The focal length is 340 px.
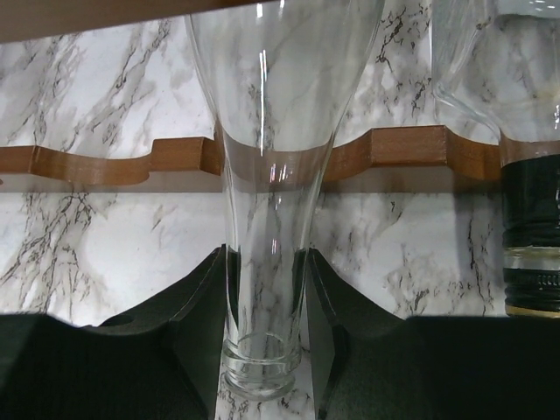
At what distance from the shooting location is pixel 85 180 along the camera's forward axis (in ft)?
0.595

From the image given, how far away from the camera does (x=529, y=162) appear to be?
11.3cm

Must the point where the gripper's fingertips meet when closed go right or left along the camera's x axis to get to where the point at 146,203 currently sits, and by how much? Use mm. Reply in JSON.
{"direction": "left", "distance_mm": 72}

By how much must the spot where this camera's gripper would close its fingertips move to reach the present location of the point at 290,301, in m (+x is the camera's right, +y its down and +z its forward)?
(0.010, 0.020, 0.002)

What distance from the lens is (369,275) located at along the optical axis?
156 mm

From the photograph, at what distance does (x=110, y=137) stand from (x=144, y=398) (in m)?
0.196

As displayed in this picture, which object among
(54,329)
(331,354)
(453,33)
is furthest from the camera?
(453,33)

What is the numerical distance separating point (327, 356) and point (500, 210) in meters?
0.115

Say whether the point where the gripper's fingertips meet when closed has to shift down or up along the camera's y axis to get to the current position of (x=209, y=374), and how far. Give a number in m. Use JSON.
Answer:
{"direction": "down", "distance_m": 0.029}

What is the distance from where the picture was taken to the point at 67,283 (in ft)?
0.648

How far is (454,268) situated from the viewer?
147 mm

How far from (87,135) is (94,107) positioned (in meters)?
0.021

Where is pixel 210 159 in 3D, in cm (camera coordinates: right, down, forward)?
(-3.2, -2.4, 14.9)

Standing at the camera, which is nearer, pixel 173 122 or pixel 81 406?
pixel 81 406

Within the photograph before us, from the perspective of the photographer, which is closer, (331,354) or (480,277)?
(331,354)

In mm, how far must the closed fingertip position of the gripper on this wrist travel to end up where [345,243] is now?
39

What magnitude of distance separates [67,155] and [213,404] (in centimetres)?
15.0

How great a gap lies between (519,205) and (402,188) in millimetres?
46

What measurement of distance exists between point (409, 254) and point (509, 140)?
60 mm

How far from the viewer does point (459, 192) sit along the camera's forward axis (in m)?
0.151

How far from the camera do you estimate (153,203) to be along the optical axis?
196 millimetres

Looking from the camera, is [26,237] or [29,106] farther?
[29,106]

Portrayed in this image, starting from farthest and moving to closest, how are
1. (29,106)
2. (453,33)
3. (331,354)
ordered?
(29,106) → (453,33) → (331,354)

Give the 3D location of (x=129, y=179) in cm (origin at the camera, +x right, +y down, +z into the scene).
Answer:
(-8.0, -1.8, 17.9)

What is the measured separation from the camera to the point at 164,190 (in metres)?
0.187

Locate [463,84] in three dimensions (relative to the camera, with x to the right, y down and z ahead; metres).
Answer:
(0.083, -0.060, 0.156)

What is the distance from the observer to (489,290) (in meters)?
0.142
